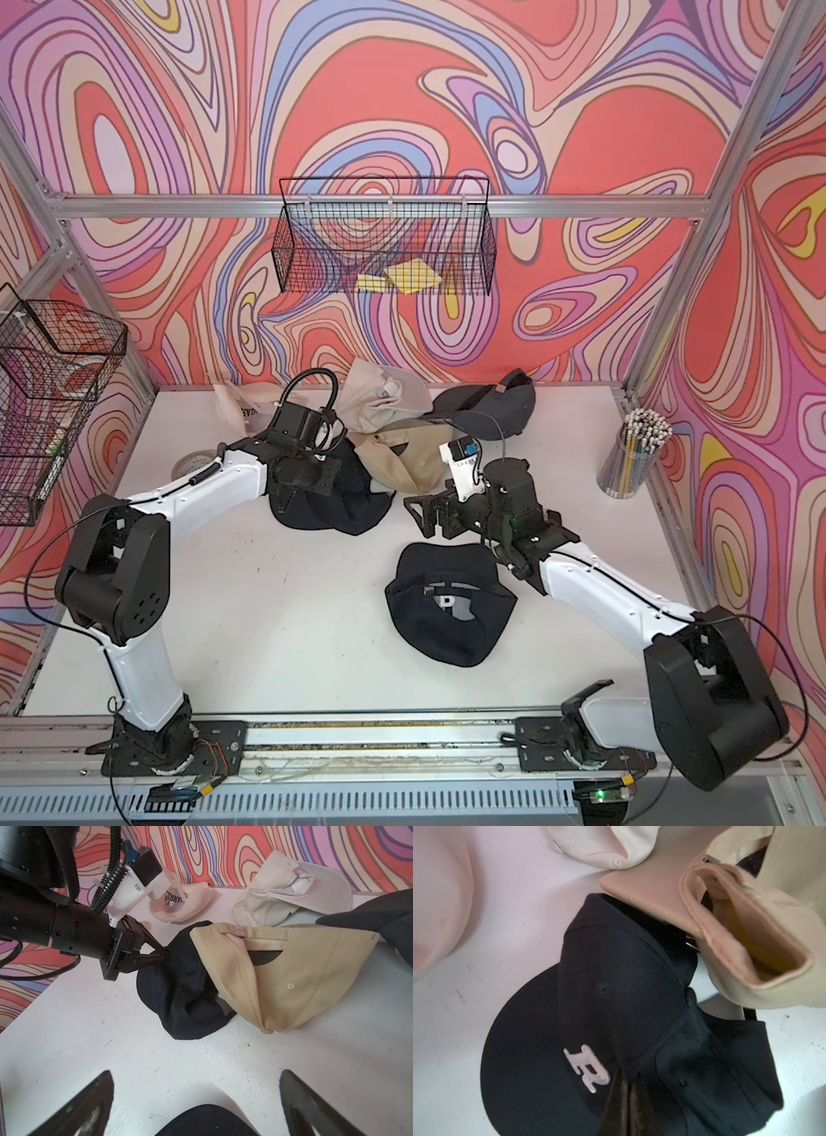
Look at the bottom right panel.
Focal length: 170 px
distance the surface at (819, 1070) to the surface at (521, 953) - 32.1 centimetres
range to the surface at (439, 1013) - 18.1 centimetres
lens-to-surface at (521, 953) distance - 18.4 centimetres
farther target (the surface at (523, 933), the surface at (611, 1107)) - the surface at (523, 933)
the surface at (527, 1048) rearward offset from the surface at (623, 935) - 7.3 centimetres
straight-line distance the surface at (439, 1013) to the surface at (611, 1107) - 21.0 centimetres
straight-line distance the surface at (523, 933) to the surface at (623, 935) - 14.2 centimetres
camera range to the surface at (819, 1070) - 16.5 centimetres
